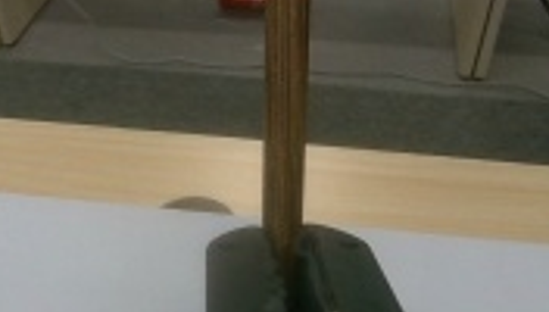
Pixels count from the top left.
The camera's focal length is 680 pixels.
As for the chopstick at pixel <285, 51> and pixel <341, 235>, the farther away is pixel <341, 235>.
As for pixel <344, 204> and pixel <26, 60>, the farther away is pixel <26, 60>.
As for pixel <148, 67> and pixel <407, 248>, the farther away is pixel <148, 67>.
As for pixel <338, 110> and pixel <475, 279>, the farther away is pixel <338, 110>.
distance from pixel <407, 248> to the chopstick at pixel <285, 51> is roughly 27 cm
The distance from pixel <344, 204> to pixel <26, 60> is 154 cm.
